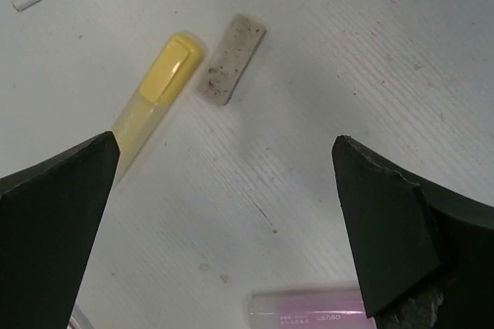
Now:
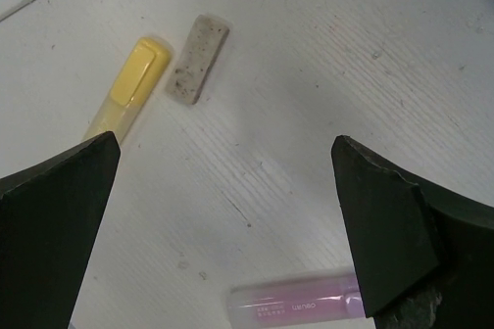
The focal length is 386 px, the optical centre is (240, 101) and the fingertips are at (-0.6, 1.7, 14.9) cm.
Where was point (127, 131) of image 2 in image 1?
[154, 128]
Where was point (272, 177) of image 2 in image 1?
[302, 184]
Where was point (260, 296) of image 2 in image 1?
[282, 303]
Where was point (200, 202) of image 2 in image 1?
[225, 204]
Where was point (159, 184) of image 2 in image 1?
[183, 184]
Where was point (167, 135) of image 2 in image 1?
[194, 135]
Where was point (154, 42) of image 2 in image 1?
[187, 39]
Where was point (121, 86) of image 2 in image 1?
[150, 82]
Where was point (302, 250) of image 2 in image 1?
[328, 259]
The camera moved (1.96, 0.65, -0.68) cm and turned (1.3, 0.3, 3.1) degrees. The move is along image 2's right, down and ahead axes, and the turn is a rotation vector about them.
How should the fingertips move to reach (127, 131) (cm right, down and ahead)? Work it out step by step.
Match in image 1: (154, 128)
Lens distortion: small
Without the rotation = (154, 128) rotated by (-1.3, -0.3, -3.1) degrees = (154, 142)
Disparity in x = 154 - 127 = 27 px
Pixels from centre = 154 - 240 = -86 px
Depth = (focal length * move right - pixels from centre * move ahead) / disparity = (386 * 1.96 - (-86) * (-0.68)) / 27 = (756.56 - 58.48) / 27 = 698.08 / 27 = 25.9 cm
Right of the camera = (x - centre x) * depth / focal length = (127 - 240) * 25.9 / 386 = -7.6 cm
Down from the camera = (y - centre y) * depth / focal length = (131 - 101) * 25.9 / 386 = 2.0 cm
Offset = (right, down, depth) - fingertips = (-7.6, 2.0, 25.9) - (-0.6, 1.7, 14.9) = (-7.0, 0.3, 11.0) cm
Would closing now pinch that exact spot? no
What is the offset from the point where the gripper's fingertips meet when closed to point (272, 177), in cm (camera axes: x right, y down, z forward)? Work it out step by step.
Match in image 1: (302, 184)
Lens distortion: small
Without the rotation = (302, 184) rotated by (-1.3, -0.3, -3.1) degrees = (305, 190)
Disparity in x = 305 - 272 = 33 px
Pixels from centre = 305 - 240 = 65 px
Depth = (focal length * move right - pixels from centre * move ahead) / disparity = (386 * 1.96 - 65 * (-0.68)) / 33 = (756.56 - (-44.2)) / 33 = 800.76 / 33 = 24.3 cm
Right of the camera = (x - centre x) * depth / focal length = (272 - 240) * 24.3 / 386 = 2.0 cm
Down from the camera = (y - centre y) * depth / focal length = (177 - 101) * 24.3 / 386 = 4.8 cm
Offset = (right, down, depth) - fingertips = (2.0, 4.8, 24.3) - (-0.6, 1.7, 14.9) = (2.6, 3.1, 9.4) cm
Would closing now pinch that exact spot? no
